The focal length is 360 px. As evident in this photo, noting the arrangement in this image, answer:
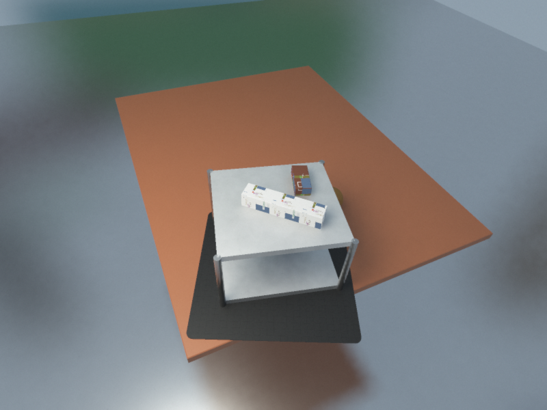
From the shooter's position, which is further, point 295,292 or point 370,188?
point 370,188

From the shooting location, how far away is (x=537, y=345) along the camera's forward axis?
167.4 centimetres

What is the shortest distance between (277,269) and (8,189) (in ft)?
6.937

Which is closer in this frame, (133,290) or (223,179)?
(223,179)

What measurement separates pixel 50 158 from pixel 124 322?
1.438 metres

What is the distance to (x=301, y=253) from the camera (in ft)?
3.313

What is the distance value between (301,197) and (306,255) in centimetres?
19.6

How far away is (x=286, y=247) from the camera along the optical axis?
788 mm

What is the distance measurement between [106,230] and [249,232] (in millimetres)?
1525

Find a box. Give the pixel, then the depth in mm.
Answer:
(301,180), 904 mm

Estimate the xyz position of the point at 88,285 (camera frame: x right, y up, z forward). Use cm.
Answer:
(-93.2, -40.8, 179.0)

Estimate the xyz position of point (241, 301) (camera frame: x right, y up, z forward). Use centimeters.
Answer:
(-8.2, -25.0, 91.7)

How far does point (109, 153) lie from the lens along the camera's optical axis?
2.517 m

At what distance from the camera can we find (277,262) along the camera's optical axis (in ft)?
3.233

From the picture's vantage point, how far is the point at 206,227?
1.083 m

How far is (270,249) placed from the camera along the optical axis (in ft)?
2.571

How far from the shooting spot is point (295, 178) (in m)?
0.908

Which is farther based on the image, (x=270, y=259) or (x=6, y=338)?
(x=6, y=338)
